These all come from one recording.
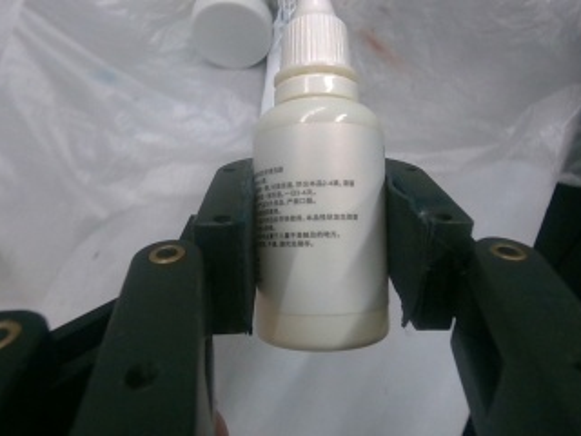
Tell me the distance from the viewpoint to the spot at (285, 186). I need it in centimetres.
Close to 9.6 centimeters.

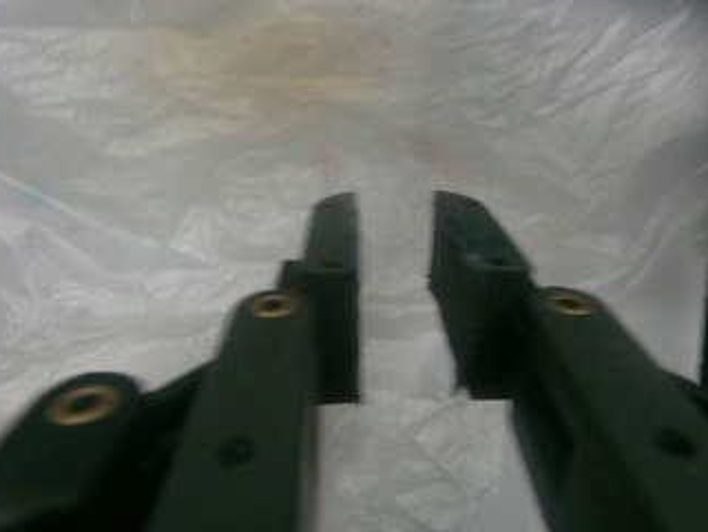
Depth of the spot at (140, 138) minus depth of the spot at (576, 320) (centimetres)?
Around 12.1 centimeters deeper.

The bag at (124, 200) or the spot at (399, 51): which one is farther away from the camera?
The spot at (399, 51), it's more distant.

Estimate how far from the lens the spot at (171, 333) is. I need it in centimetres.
Approximately 14.4 centimeters.

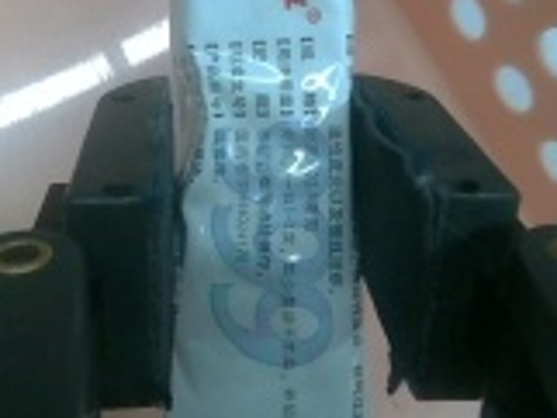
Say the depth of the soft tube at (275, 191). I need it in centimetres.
The depth is 9.7 centimeters.

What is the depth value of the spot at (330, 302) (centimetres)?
Estimated at 9.8 centimeters.

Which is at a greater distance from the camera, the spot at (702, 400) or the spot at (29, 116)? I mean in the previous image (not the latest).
That would be the spot at (29, 116).

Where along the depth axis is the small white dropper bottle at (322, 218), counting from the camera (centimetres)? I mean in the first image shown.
It's 9.3 centimeters away.

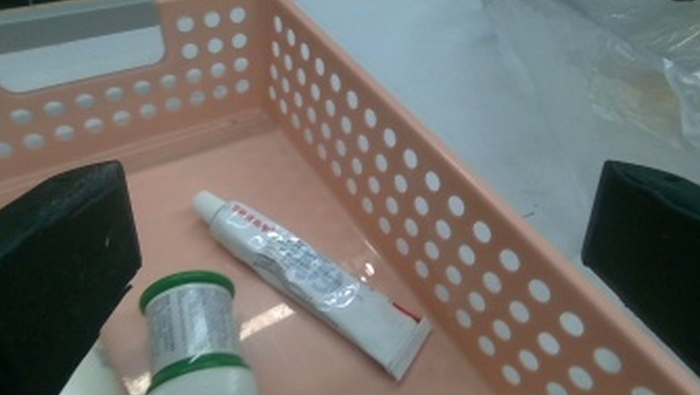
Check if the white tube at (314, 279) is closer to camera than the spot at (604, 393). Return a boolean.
False

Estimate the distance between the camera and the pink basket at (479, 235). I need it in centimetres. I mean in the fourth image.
Somewhere near 18.1 centimeters.

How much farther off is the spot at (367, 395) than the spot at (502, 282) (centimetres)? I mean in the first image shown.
8.3 centimeters more distance.

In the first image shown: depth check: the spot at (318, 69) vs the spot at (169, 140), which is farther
Probably the spot at (169, 140).

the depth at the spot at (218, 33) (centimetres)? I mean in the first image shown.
It's roughly 19.7 centimeters from the lens.

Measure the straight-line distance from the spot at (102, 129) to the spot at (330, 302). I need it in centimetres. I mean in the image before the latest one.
Roughly 3.7 centimeters in a straight line.

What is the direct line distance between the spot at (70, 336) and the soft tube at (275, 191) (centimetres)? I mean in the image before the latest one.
Straight line: 3.9 centimeters.

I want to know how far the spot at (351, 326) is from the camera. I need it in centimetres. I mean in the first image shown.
I'd estimate 9.0 centimeters.

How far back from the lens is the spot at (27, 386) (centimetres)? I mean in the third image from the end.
Roughly 13.1 centimeters from the viewpoint.

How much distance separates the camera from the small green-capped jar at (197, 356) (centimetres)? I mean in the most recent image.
Roughly 15.7 centimeters from the viewpoint.

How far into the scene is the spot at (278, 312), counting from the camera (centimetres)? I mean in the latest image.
Roughly 21.4 centimeters.

